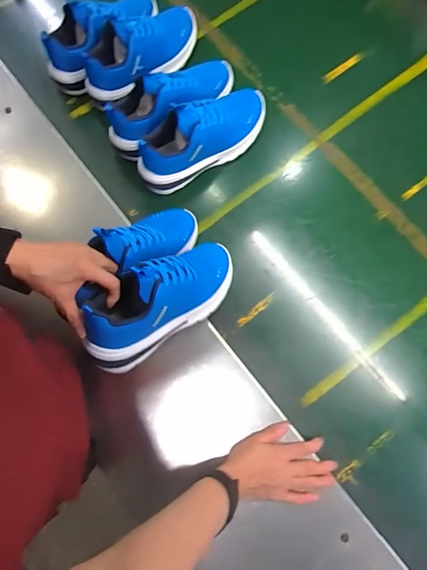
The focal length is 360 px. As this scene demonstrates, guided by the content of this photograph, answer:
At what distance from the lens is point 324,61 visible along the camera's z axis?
2.728 ft

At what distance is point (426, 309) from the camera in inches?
23.70

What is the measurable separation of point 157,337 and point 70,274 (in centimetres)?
14.3

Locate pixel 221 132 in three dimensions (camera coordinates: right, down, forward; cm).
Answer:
(1.4, -25.9, 61.1)

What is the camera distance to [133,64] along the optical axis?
0.63 metres

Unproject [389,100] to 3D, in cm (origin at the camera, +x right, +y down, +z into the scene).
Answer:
(34.0, -35.6, 69.2)

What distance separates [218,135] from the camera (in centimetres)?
60.8

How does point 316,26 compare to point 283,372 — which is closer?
point 283,372

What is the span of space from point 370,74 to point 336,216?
408mm

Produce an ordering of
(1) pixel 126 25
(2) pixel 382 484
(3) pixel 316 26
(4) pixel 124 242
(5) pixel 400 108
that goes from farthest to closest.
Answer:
(3) pixel 316 26 > (5) pixel 400 108 > (1) pixel 126 25 > (2) pixel 382 484 > (4) pixel 124 242

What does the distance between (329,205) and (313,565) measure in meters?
0.57

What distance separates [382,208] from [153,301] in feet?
1.47

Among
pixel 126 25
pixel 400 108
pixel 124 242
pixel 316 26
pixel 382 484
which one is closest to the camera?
pixel 124 242

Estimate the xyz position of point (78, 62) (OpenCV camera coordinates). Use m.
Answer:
(-0.247, -0.408, 0.657)

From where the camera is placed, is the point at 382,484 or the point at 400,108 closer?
the point at 382,484

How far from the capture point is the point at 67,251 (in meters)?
0.44

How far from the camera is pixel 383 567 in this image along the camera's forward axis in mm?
499

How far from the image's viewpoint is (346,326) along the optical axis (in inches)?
23.76

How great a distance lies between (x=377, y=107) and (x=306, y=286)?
381 millimetres

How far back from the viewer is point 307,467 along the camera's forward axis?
521 mm

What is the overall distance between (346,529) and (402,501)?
0.10 meters

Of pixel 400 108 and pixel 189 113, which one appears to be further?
pixel 400 108

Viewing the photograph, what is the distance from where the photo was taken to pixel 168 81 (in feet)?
1.95
